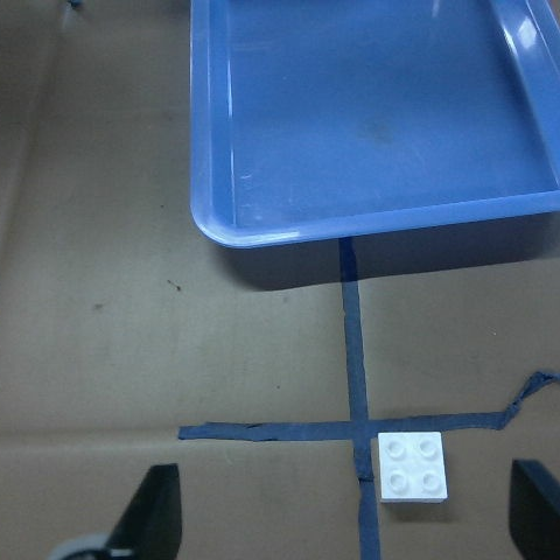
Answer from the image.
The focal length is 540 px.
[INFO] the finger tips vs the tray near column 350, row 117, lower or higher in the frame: lower
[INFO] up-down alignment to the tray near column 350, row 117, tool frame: up: 15.6 cm
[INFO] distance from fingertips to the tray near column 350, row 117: 29.9 cm
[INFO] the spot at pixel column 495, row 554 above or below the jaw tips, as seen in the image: below
